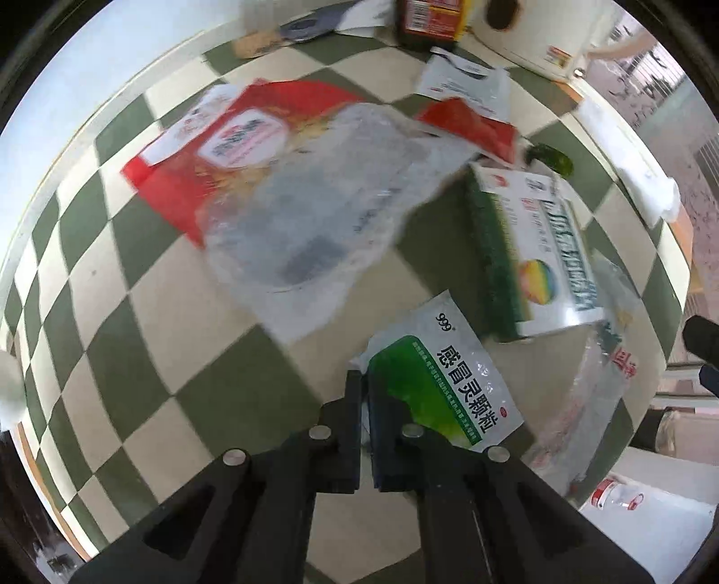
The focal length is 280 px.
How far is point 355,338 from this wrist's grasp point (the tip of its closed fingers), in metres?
0.04

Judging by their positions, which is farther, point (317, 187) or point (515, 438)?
point (317, 187)

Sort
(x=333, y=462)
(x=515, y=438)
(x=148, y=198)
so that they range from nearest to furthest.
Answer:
(x=333, y=462)
(x=515, y=438)
(x=148, y=198)

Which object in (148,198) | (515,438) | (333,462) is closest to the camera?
(333,462)

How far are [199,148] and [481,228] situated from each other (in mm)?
250

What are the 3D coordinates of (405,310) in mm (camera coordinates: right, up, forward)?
(26, -3, 166)

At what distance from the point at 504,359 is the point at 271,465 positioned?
0.15 meters

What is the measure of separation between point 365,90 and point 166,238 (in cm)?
23.4

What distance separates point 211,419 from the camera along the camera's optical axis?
14.6 centimetres

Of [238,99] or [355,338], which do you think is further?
[238,99]

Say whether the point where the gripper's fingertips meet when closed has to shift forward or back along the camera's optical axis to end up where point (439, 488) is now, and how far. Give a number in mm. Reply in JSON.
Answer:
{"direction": "back", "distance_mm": 78}

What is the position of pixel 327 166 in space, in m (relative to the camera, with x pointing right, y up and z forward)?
(-0.026, 0.106, 0.191)

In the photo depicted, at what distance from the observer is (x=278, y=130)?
20.2 centimetres

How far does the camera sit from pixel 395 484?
6.4 centimetres

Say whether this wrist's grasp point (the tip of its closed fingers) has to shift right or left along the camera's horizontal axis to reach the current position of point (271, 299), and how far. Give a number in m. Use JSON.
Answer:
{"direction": "left", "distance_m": 0.058}

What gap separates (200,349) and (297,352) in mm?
67

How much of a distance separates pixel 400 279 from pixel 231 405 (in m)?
0.13

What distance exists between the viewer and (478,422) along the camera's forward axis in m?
0.14

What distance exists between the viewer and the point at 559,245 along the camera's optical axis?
16.8cm

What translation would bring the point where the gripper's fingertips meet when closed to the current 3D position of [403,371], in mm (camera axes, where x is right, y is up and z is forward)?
(23, -2, 17)

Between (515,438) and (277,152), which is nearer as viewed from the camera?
(515,438)

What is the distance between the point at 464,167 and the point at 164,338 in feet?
0.87

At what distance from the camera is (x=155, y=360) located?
0.504 ft

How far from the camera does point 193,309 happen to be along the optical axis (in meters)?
0.16

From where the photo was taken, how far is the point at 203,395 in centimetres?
15.0

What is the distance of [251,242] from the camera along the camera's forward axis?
0.579ft

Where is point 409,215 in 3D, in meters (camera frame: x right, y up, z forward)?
(0.033, 0.063, 0.184)
